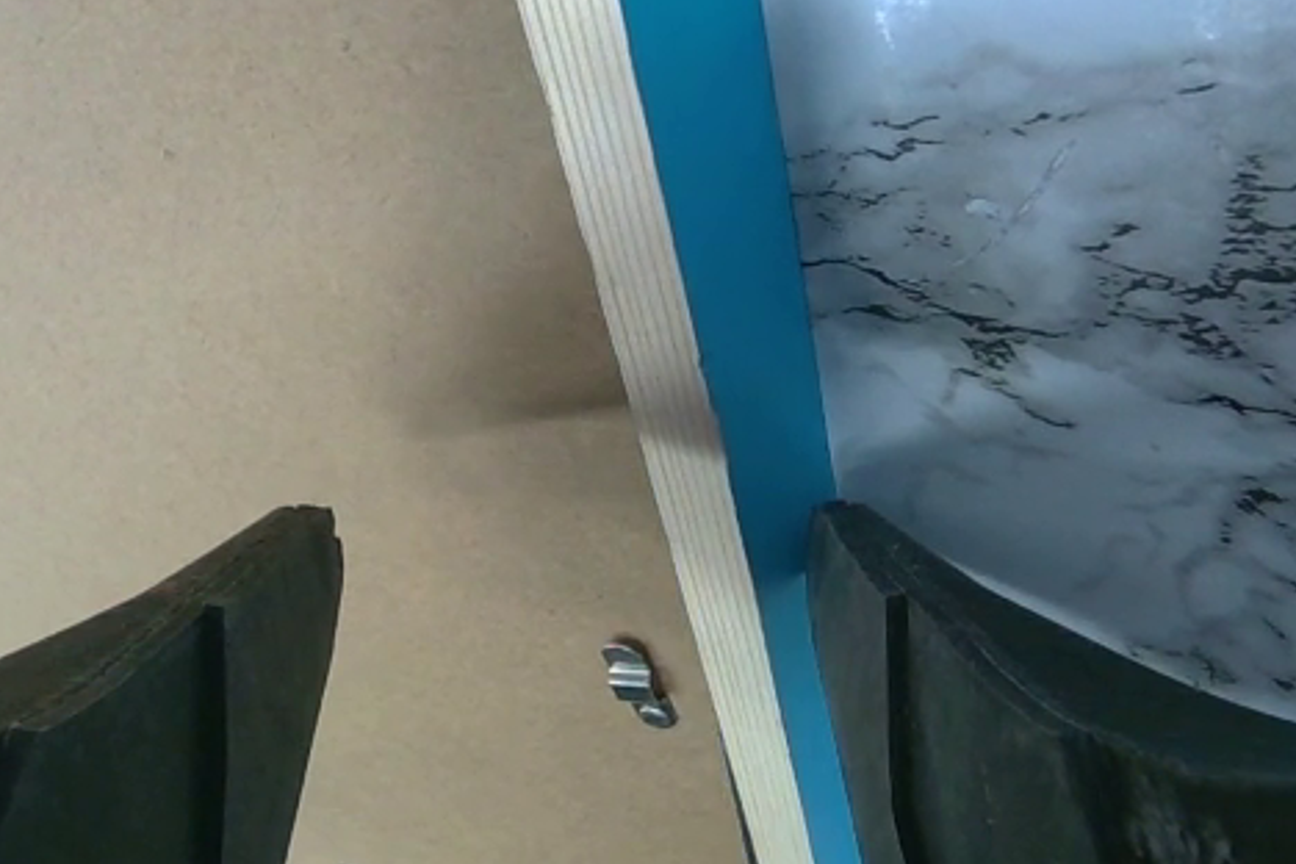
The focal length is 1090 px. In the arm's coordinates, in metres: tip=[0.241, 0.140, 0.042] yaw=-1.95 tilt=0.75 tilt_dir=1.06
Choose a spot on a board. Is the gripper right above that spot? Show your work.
Board: pixel (137, 126)
Spot straight below the gripper: (608, 495)
Offset right in the picture ≈ -0.079 m
Offset up in the picture ≈ 0.035 m
Picture right, in the arm's axes = (cos(yaw), sin(yaw)) = (cos(-1.95), sin(-1.95)) = (-0.370, -0.929)
Picture up, in the arm's axes = (-sin(yaw), cos(yaw)) = (0.929, -0.370)
Move = offset right × picture right + offset up × picture up = -0.079 × (-0.370, -0.929) + 0.035 × (0.929, -0.370) = (0.062, 0.060) m
New position = tip + move = (0.241, 0.140) + (0.062, 0.060) = (0.303, 0.200) m
Length of the move = √(0.062² + 0.060²) = 0.086 m
Lined up (within 0.02 m)? 0.086 ≥ 0.02, so no
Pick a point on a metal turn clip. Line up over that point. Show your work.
Metal turn clip: pixel (643, 685)
Spot straight below the gripper: (608, 495)
Offset right in the picture ≈ 0.008 m
Offset up in the picture ≈ -0.038 m
Picture right, in the arm's axes = (cos(yaw), sin(yaw)) = (cos(-1.95), sin(-1.95)) = (-0.370, -0.929)
Picture up, in the arm's axes = (-sin(yaw), cos(yaw)) = (0.929, -0.370)
Move = offset right × picture right + offset up × picture up = 0.008 × (-0.370, -0.929) + (-0.038) × (0.929, -0.370) = (-0.038, 0.007) m
New position = tip + move = (0.241, 0.140) + (-0.038, 0.007) = (0.203, 0.147) m
Length of the move = √((-0.038)² + 0.007²) = 0.039 m
Lined up before moving (within 0.02 m)? 0.039 ≥ 0.02, so no
